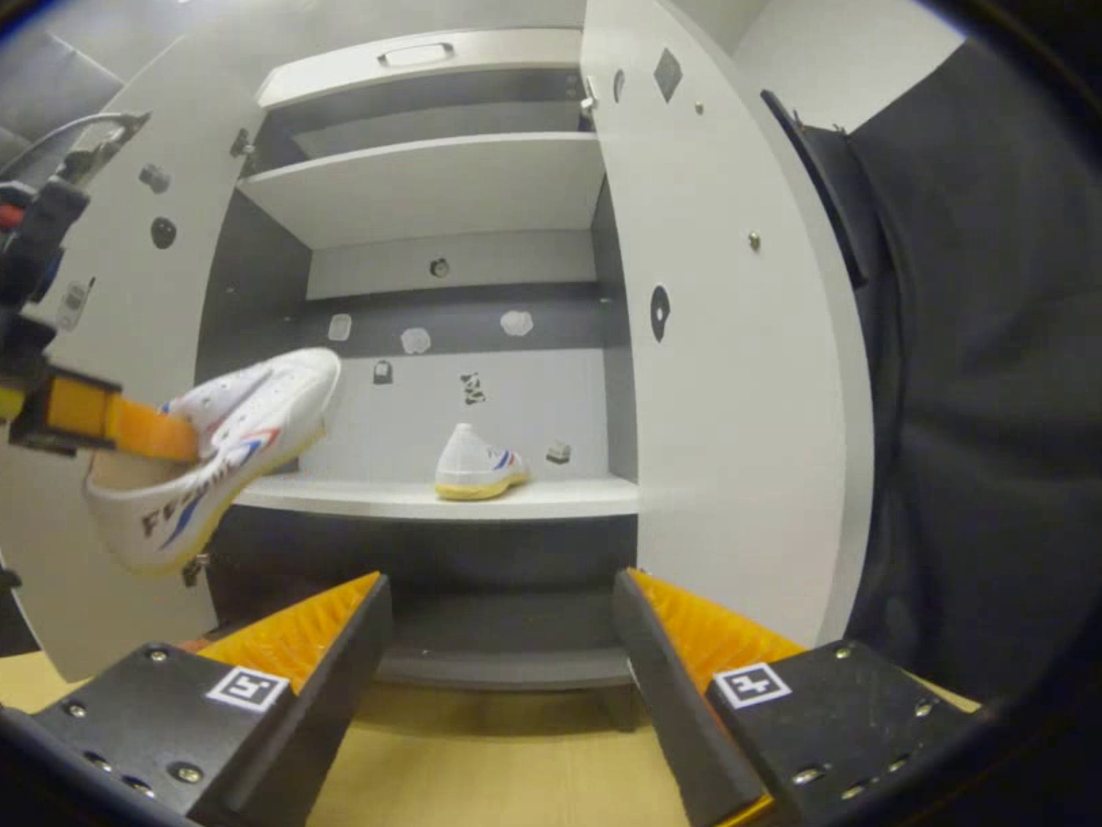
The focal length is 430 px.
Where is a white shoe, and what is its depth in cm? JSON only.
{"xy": [479, 469], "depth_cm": 38.5}
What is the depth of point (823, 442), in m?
0.12
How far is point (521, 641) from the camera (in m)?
0.41
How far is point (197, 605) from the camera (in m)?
0.34
